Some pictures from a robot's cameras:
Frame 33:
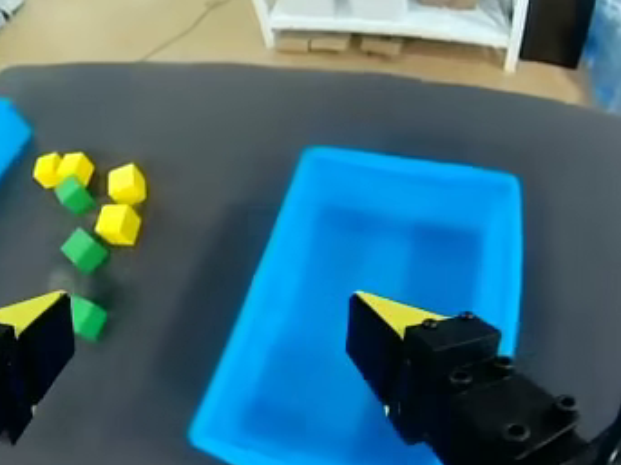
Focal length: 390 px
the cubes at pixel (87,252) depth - 12.7 inches
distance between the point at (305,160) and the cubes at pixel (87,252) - 8.8 inches
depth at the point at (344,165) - 11.2 inches
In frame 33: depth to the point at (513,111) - 14.5 inches
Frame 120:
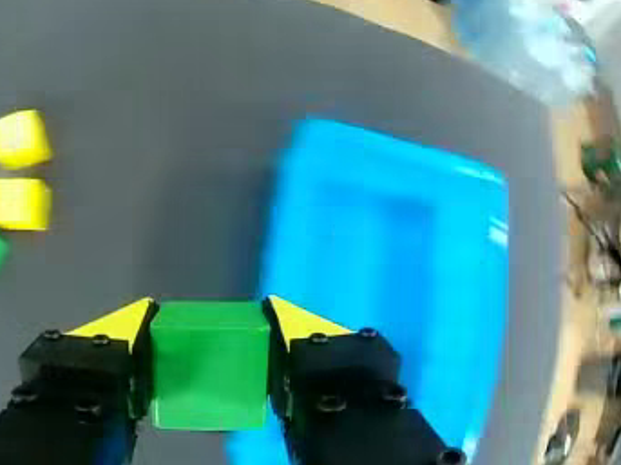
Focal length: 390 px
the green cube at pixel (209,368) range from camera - 4.4 inches
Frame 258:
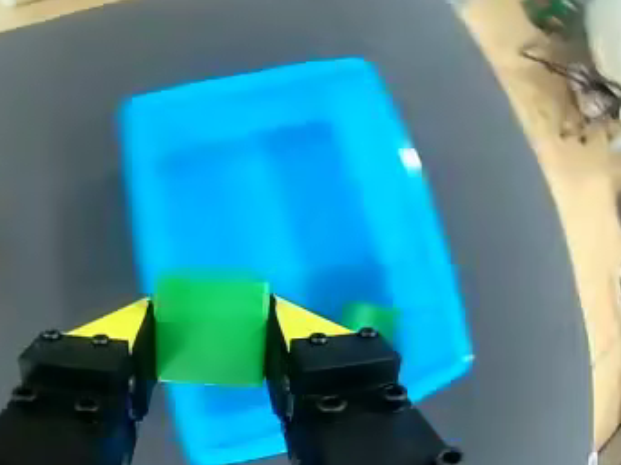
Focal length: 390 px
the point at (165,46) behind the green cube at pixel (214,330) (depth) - 7.2 inches
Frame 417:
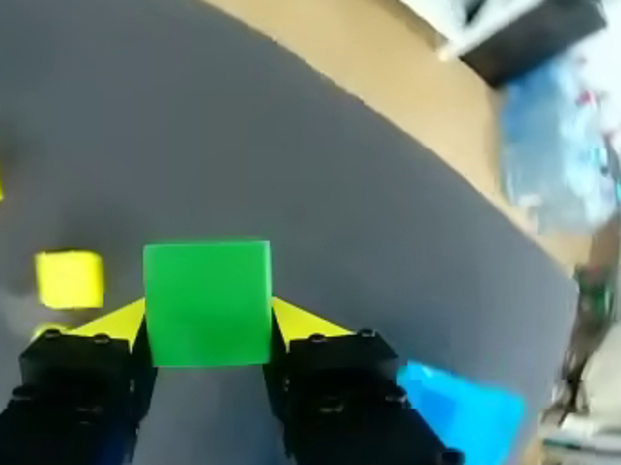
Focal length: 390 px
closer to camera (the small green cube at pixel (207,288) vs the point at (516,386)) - the small green cube at pixel (207,288)
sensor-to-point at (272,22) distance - 41.7 inches
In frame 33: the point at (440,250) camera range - 12.1 inches
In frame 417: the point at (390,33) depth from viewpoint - 49.4 inches
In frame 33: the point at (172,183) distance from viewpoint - 15.0 inches
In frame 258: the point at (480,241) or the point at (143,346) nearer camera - the point at (143,346)
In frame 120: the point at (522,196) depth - 15.1 inches
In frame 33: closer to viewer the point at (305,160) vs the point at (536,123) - the point at (305,160)
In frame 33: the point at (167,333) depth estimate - 12.0 inches
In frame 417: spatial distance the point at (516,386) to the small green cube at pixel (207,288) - 15.9 inches
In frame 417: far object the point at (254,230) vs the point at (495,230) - the point at (495,230)
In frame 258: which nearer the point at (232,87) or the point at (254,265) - the point at (232,87)
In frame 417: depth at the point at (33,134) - 7.4 inches
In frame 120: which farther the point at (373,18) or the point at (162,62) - the point at (373,18)
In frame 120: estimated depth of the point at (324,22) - 13.0 inches
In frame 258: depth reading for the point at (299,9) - 13.5 inches
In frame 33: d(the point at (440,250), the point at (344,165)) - 4.3 inches
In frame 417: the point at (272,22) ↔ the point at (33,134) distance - 41.5 inches
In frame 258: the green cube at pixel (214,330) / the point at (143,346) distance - 0.9 inches
